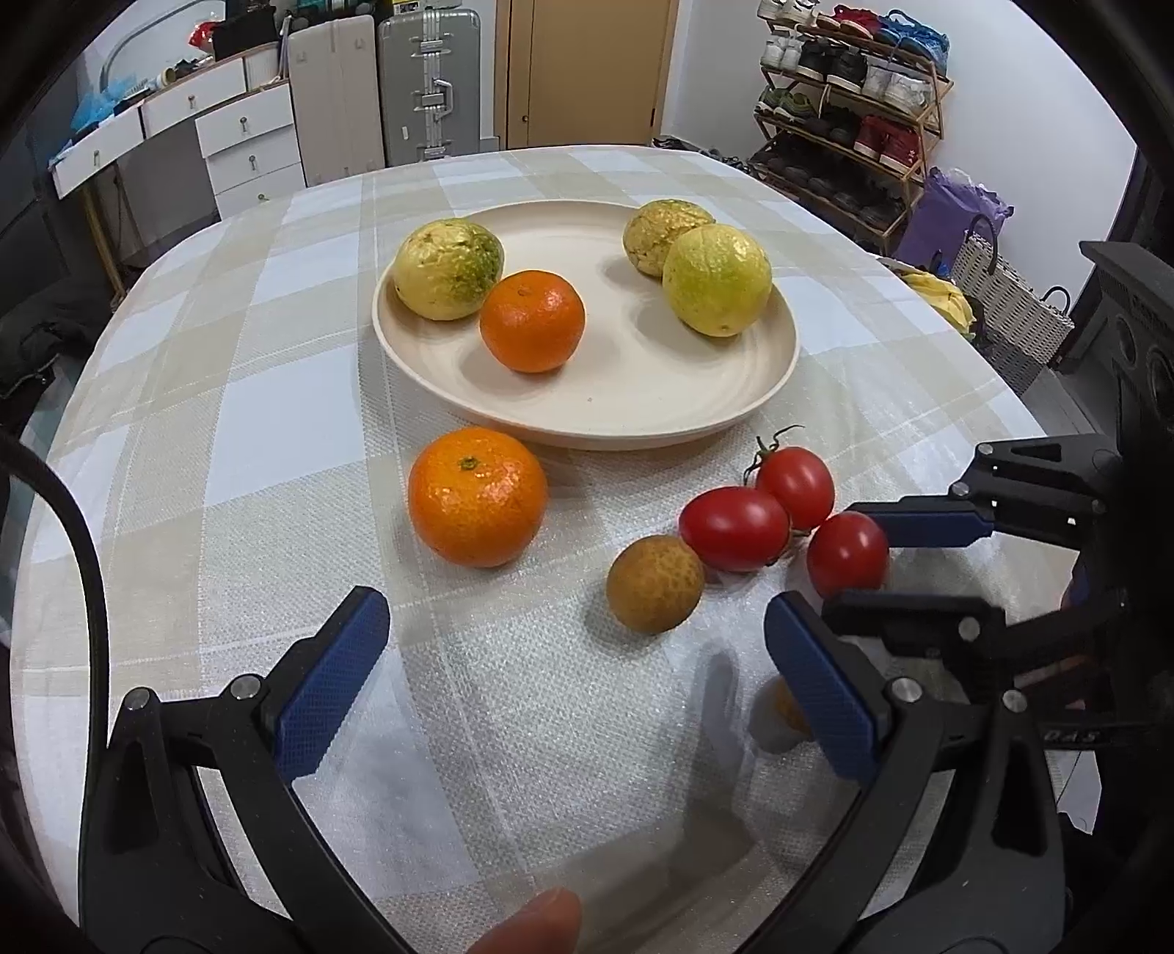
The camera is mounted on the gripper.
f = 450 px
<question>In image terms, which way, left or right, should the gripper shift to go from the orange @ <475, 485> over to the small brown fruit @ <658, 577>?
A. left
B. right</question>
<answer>B</answer>
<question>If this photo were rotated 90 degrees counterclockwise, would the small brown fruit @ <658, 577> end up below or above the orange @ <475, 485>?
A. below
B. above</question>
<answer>B</answer>
